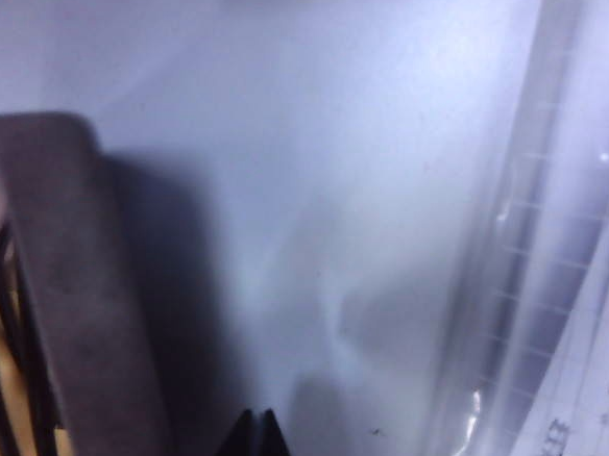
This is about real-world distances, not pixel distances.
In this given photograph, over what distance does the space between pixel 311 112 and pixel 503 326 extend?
2.65 inches

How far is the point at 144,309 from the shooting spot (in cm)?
14.2

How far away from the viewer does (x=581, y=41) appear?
0.311ft

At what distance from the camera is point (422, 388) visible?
118 mm

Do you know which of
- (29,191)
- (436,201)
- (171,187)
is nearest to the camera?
(29,191)

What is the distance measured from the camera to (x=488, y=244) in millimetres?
108

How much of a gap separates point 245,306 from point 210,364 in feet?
0.074

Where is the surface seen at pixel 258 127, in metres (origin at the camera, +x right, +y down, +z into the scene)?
(-0.012, -0.026, 0.121)

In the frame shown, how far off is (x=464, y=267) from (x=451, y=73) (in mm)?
44

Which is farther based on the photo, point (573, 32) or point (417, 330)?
point (417, 330)

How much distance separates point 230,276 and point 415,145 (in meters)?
0.060

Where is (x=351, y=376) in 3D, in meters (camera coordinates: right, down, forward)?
(0.012, 0.039, 0.124)

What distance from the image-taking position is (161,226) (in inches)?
5.32

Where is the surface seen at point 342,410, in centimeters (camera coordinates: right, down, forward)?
(1.0, 4.9, 12.6)

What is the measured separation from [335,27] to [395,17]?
0.55 inches

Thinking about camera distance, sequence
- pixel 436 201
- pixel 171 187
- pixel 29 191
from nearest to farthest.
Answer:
pixel 29 191
pixel 436 201
pixel 171 187

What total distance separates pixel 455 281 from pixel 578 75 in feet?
0.163

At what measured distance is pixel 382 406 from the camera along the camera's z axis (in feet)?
0.401

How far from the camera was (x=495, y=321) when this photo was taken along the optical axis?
0.109 meters

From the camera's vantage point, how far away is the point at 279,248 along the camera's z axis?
124 millimetres

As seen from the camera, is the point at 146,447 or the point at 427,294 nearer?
the point at 146,447

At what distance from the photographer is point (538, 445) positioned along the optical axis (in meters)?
0.106
